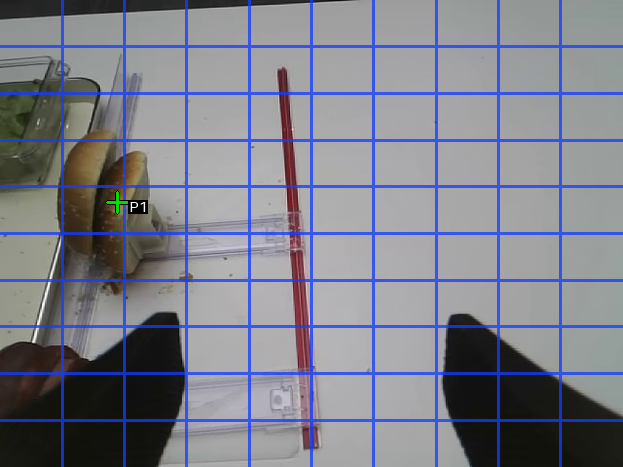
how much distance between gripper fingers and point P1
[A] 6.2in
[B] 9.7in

B

